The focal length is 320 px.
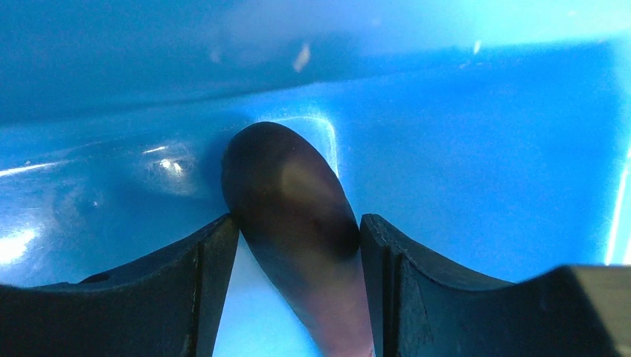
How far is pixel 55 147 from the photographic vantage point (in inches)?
4.54

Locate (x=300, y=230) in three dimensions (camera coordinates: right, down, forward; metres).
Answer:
(-0.006, 0.018, 0.118)

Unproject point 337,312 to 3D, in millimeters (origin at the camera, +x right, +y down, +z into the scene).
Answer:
(10, 59, 146)

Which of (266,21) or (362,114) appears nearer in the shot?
(266,21)

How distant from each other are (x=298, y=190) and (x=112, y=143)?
76 mm

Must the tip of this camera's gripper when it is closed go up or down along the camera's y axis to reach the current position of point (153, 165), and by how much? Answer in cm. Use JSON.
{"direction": "up", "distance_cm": 2.4}

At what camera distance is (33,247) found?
120mm

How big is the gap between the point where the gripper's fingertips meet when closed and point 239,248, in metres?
0.04

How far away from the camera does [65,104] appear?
114 millimetres

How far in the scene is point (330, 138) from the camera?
0.571 feet

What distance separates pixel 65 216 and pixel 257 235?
0.246 ft

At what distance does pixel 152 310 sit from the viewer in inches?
2.67

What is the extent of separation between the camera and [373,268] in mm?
114

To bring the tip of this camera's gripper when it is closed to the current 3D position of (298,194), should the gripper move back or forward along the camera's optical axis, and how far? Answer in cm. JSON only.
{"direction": "back", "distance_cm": 3.6}

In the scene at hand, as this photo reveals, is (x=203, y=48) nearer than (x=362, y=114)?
Yes

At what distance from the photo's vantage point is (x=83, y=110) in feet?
0.39

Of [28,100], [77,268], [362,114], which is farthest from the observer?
[362,114]

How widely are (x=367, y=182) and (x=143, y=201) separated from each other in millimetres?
110

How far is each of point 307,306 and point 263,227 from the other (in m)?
0.05

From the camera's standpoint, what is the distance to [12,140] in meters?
0.11

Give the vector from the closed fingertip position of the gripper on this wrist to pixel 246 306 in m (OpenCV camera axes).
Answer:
(-0.030, 0.052, 0.030)

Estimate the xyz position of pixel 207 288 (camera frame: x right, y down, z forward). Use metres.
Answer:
(-0.034, 0.034, 0.103)

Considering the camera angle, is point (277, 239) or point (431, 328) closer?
point (431, 328)

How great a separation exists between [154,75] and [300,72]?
2.48 inches

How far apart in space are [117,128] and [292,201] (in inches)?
2.95

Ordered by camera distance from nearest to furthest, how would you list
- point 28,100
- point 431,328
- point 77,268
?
point 431,328 < point 28,100 < point 77,268

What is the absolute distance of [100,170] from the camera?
0.412 feet
